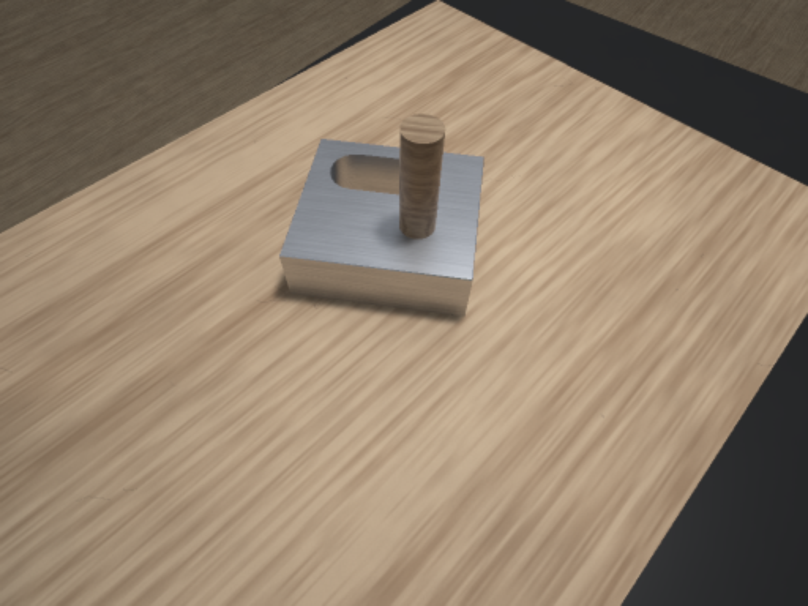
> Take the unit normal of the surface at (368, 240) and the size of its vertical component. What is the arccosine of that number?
0°
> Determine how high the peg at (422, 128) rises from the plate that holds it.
66 millimeters
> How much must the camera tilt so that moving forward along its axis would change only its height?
33°
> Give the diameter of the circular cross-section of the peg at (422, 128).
21 millimeters
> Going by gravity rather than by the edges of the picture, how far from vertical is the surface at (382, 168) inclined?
0°
